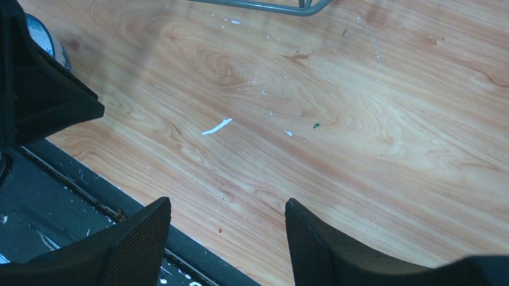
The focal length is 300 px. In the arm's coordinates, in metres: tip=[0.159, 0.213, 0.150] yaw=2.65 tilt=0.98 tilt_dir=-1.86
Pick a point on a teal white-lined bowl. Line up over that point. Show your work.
Teal white-lined bowl: pixel (42, 36)
Where the gripper would land: (273, 197)
Error right in the picture ≈ -0.220 m
Error up in the picture ≈ 0.158 m
Picture right, in the arm's axes = (cos(yaw), sin(yaw)) = (cos(2.65), sin(2.65)) = (-0.882, 0.472)
Picture up, in the arm's axes = (-sin(yaw), cos(yaw)) = (-0.472, -0.882)
Move = error right × picture right + error up × picture up = -0.220 × (-0.882, 0.472) + 0.158 × (-0.472, -0.882) = (0.119, -0.243) m
Target = tip + move = (0.159, 0.213) + (0.119, -0.243) = (0.278, -0.030) m
Distance to move = √(0.119² + (-0.243)²) = 0.271 m
Lined up to begin with (within 0.02 m)? 0.271 ≥ 0.02, so no
